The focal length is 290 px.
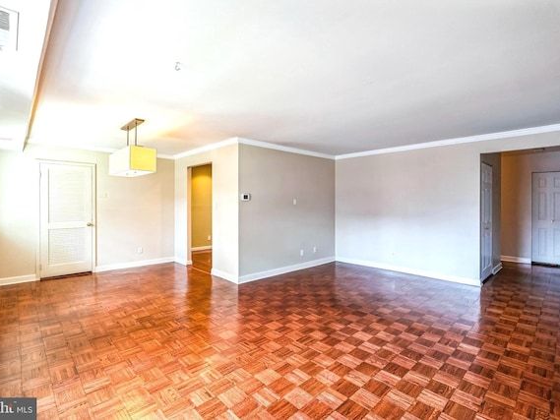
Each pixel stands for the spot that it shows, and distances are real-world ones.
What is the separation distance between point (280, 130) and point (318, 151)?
6.36ft

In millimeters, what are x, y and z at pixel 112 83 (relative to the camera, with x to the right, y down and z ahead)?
(-1480, -1125, 2581)

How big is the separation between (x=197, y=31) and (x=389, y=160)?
4674 millimetres

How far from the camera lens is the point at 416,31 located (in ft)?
5.97

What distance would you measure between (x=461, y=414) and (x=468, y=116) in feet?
10.6

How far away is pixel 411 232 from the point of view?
17.6 ft

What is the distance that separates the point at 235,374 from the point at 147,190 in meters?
4.98

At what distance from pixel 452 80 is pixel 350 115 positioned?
3.97 feet

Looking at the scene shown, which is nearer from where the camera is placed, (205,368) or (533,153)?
(205,368)

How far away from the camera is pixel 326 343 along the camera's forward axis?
8.97ft

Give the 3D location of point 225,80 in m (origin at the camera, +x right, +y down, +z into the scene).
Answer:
(-0.47, -1.13, 2.52)

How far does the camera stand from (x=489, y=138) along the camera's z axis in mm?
4408

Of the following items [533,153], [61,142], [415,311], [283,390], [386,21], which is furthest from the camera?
[533,153]

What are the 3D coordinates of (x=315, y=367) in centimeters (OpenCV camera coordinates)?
(29, 127, 234)

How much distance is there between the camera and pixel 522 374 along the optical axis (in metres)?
2.20

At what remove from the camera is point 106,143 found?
518 centimetres

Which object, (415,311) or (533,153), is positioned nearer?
(415,311)

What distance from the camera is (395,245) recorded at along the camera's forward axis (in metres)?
5.61

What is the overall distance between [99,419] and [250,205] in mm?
3533

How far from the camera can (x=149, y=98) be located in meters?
2.96

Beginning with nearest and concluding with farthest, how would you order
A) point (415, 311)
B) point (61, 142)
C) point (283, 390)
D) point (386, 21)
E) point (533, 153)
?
point (386, 21)
point (283, 390)
point (415, 311)
point (61, 142)
point (533, 153)

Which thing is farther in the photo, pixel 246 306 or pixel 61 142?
pixel 61 142

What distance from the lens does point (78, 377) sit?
2229 mm
